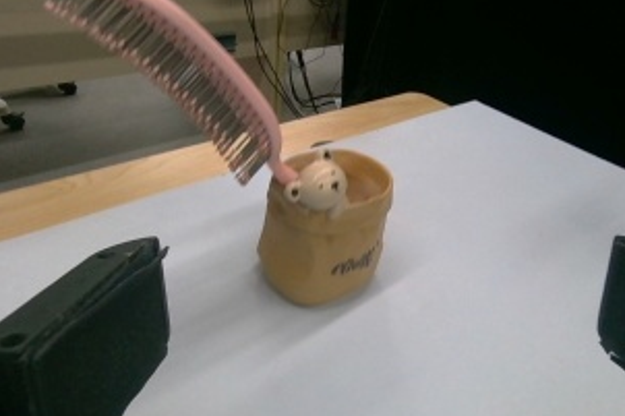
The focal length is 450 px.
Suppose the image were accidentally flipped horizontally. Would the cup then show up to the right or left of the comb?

left

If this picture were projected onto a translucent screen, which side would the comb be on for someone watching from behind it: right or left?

right

